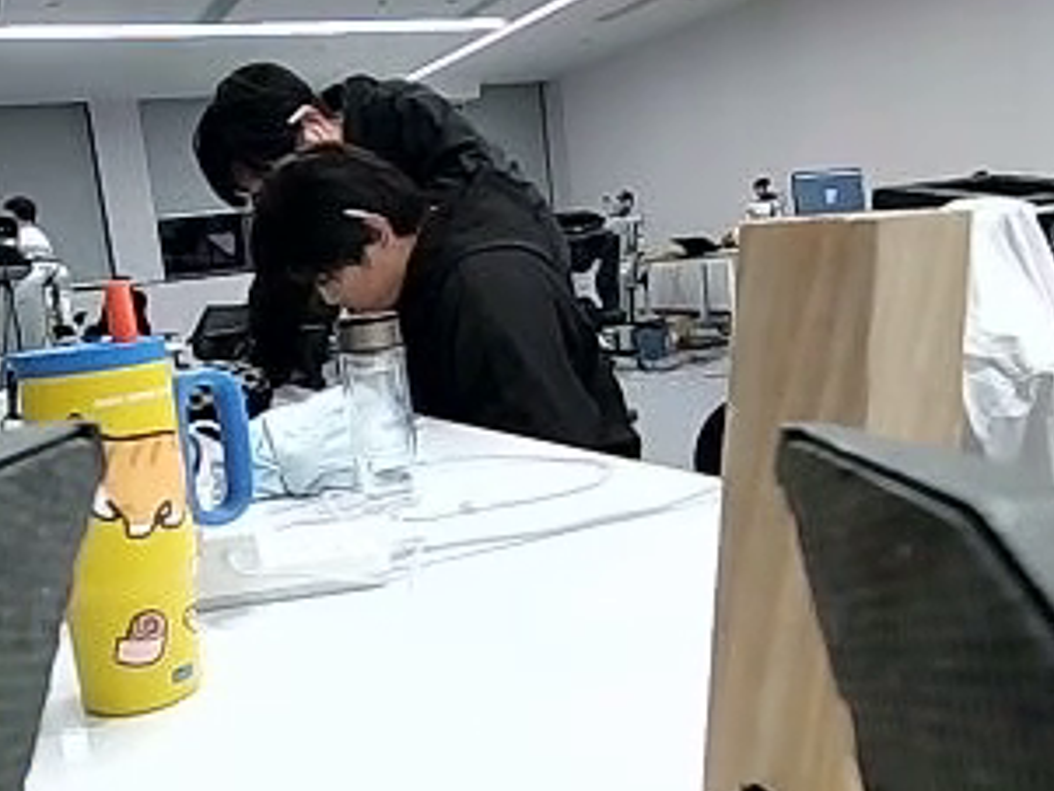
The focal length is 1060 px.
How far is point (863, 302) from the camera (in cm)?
15.1
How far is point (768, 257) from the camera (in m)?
0.169
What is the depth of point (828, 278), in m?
0.157
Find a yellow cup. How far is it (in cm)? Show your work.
Pixel: (134, 631)
Edges: (117, 346), (195, 687)
Apparent span = √((195 - 117)² + (687 - 346)²) = 350 px
Real span ≈ 20.3 cm
Distance = focal length × real span / apparent span = 1060 × 20.3 / 350 = 61.5 cm
